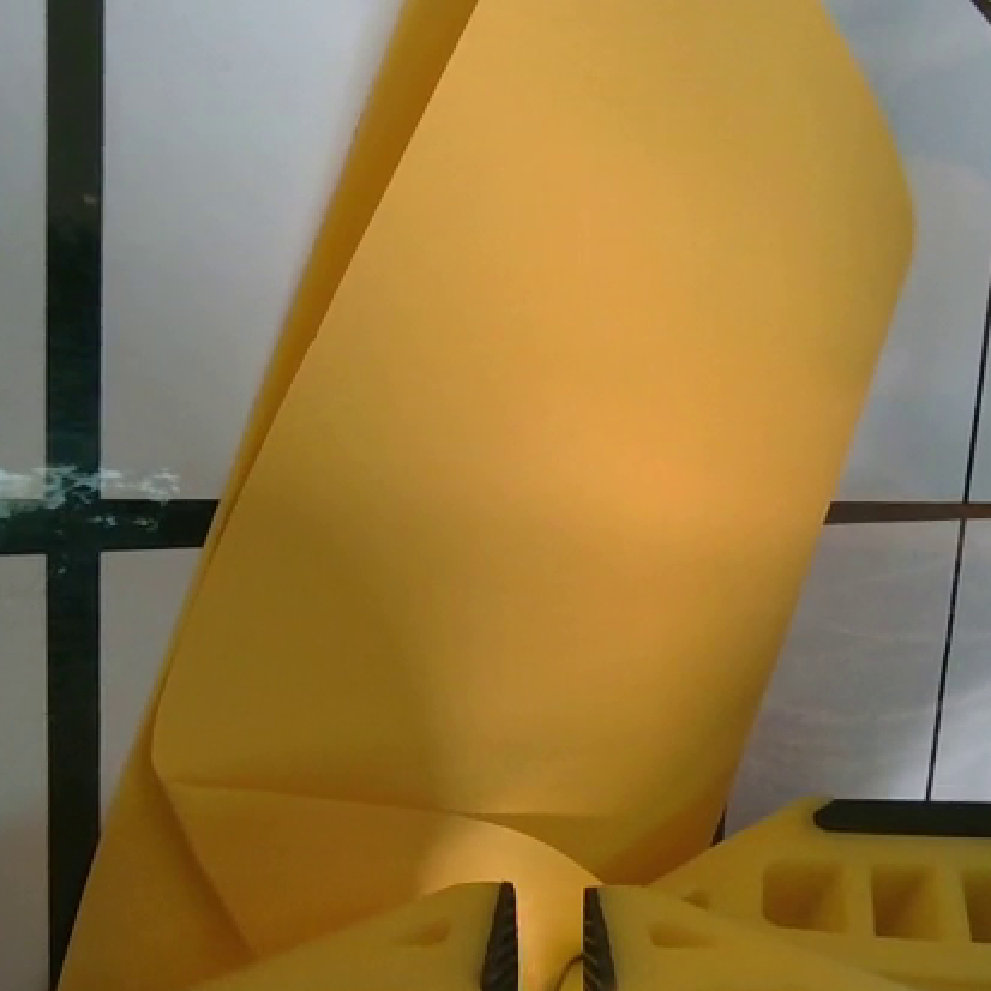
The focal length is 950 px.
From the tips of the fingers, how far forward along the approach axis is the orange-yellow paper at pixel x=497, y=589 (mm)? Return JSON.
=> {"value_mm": 24}
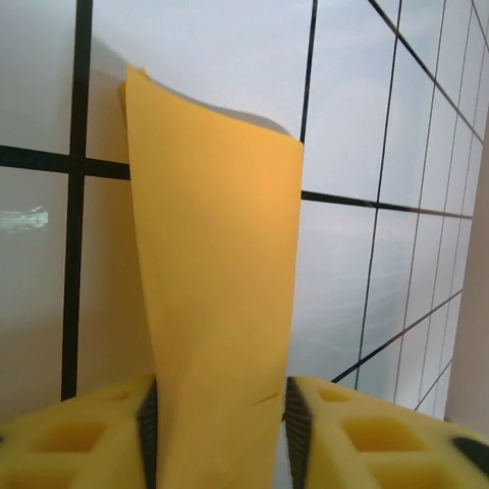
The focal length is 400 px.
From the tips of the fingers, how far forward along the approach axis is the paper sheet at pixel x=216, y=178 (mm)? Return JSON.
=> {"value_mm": 42}
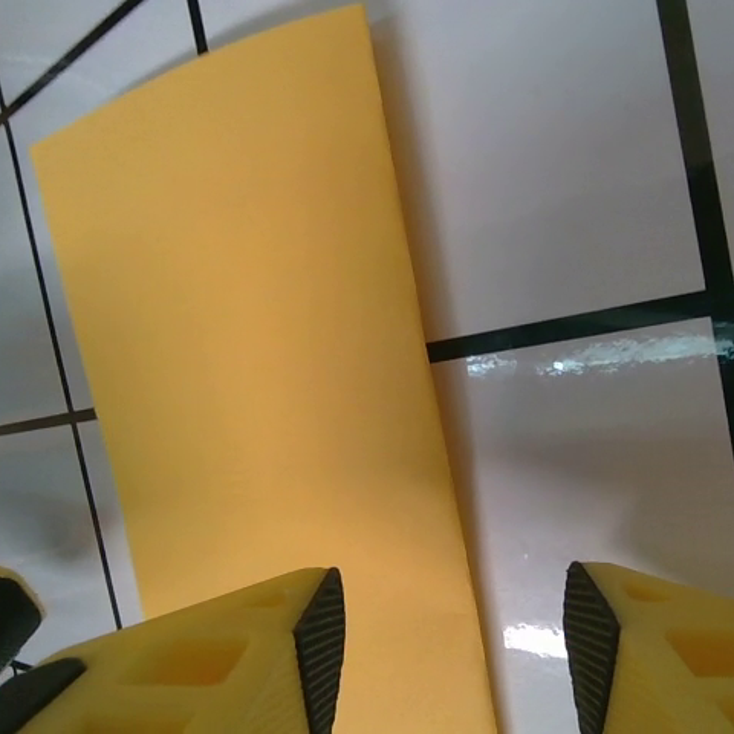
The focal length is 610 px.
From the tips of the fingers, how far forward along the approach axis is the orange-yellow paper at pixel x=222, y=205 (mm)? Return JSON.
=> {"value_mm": 64}
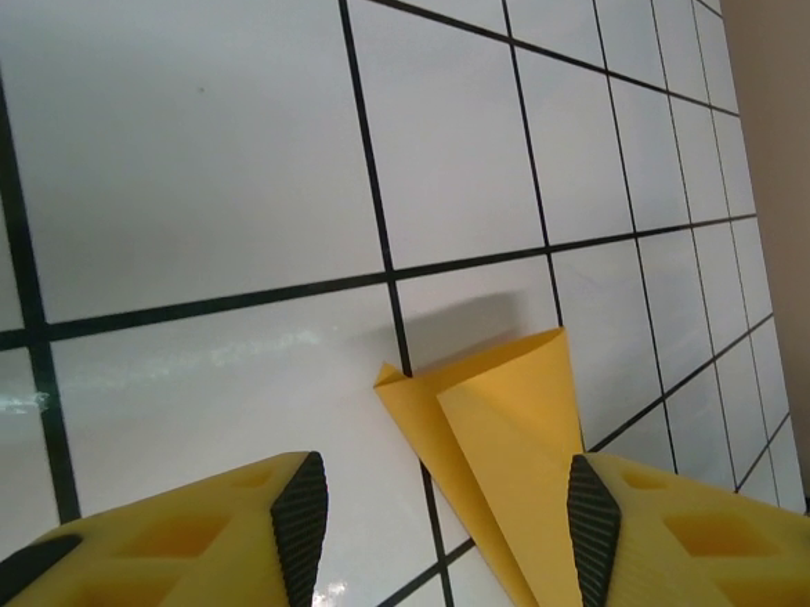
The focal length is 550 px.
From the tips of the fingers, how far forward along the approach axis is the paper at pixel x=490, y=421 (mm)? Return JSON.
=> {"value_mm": 71}
